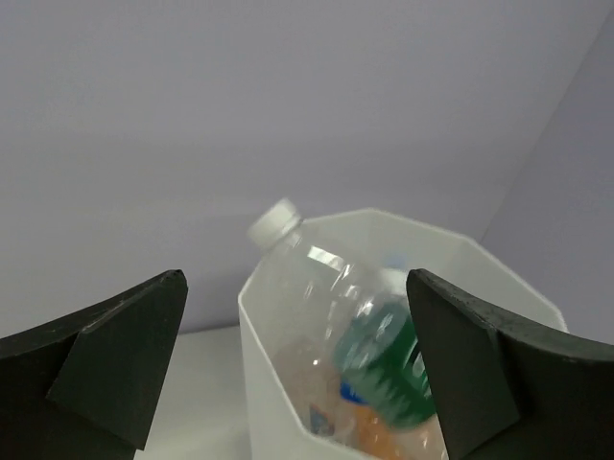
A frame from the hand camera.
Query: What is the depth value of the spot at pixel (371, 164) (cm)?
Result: Maybe 46 cm.
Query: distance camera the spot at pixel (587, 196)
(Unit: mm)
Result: The spot at pixel (587, 196) sits about 457 mm away.
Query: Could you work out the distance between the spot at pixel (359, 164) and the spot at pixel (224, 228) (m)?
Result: I get 0.18 m.
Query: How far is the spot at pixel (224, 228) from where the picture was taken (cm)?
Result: Looks like 45 cm.
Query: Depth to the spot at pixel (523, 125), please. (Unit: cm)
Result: Around 50 cm.
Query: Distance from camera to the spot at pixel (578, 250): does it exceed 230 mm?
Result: yes
